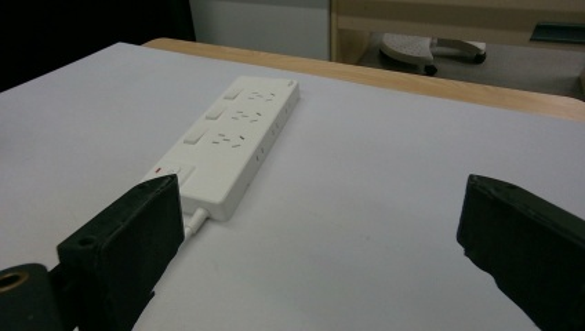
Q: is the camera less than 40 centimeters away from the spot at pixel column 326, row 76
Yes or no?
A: No
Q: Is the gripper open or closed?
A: The gripper is open, with its two fingers held well apart.
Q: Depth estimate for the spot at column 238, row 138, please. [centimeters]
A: 30.3 centimeters
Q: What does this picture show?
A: A white power strip with switches and sockets lies on a white-covered table, with two dark gripper fingers at the sides and part of a room with a chair base behind.
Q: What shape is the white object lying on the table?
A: A long rectangular block
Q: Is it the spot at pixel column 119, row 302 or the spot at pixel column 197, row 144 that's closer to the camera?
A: The spot at pixel column 119, row 302
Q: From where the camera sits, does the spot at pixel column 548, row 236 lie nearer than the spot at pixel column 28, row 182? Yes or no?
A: Yes
